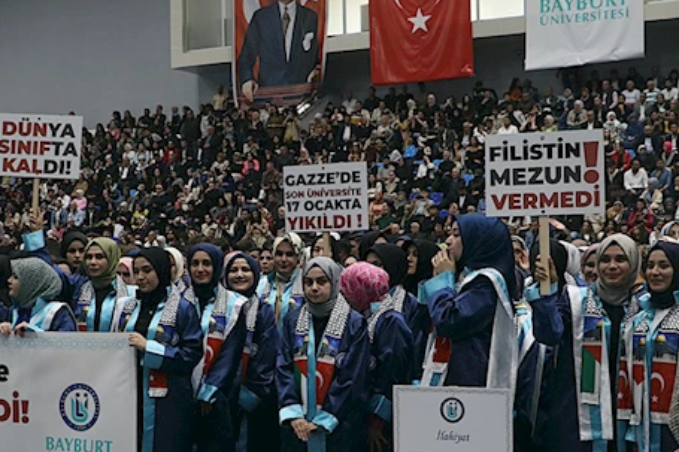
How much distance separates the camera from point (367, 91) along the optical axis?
27.4m

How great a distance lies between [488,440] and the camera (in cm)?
532

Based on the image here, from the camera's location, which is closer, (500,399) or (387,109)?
(500,399)

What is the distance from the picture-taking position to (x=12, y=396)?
7.06 metres

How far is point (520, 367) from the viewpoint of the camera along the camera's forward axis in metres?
6.33

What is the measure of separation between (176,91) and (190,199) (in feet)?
24.0

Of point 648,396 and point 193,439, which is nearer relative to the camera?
point 648,396

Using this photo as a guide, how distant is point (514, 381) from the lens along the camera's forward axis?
20.1ft

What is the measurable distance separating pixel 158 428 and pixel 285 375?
0.82 metres

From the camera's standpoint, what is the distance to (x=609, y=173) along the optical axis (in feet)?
64.8

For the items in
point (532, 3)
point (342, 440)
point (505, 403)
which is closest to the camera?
point (505, 403)

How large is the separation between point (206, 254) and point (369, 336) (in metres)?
1.24

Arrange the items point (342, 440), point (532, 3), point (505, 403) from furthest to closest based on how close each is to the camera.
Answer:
point (532, 3) → point (342, 440) → point (505, 403)

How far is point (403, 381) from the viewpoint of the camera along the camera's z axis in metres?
6.64

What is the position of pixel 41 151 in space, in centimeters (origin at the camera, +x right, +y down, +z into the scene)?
(-251, -63, 1007)

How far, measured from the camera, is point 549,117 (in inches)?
859

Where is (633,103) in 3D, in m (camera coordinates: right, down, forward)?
(5.09, -2.12, 21.45)

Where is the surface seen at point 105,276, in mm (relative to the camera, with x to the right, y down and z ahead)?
(-1448, 313, 7410)

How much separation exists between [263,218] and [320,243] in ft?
36.1

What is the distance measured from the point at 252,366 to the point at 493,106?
1732cm

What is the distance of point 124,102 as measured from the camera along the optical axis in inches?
1234

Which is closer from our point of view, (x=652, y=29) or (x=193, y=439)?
(x=193, y=439)

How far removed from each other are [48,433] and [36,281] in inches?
39.4
